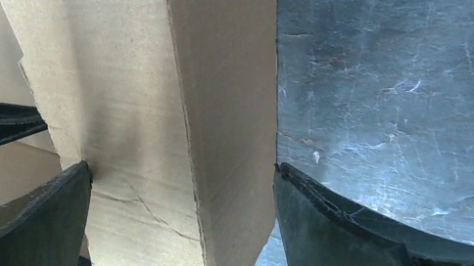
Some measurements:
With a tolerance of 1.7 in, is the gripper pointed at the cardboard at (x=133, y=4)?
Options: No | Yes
No
